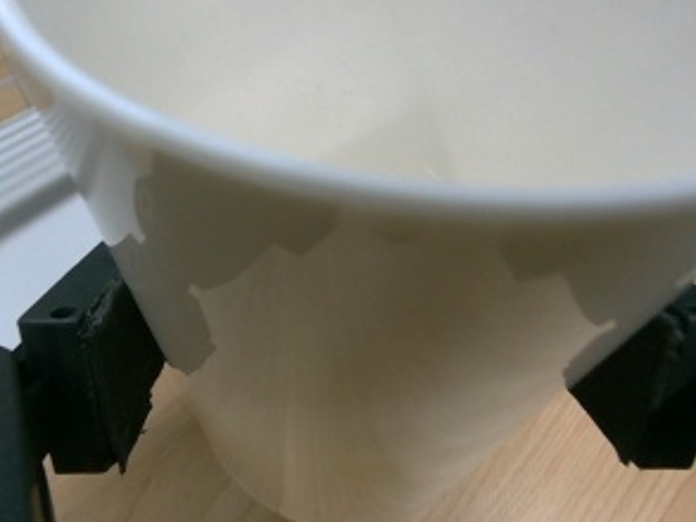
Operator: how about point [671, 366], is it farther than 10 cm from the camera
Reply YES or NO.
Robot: NO.
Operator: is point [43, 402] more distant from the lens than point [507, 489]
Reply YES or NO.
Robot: NO.
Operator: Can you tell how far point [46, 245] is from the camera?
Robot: Around 21.0 cm.
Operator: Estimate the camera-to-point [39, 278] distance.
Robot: Around 20.0 cm.
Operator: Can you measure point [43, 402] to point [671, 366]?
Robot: Around 9.0 cm.
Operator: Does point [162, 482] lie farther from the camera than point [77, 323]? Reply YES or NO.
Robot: YES.
